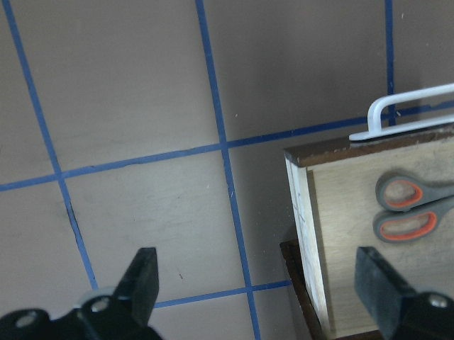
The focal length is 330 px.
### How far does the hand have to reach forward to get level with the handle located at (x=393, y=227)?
8.2 in

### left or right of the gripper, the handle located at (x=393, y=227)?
Right

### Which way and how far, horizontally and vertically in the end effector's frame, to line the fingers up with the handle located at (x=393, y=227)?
Right 6.5 in and down 2.7 in

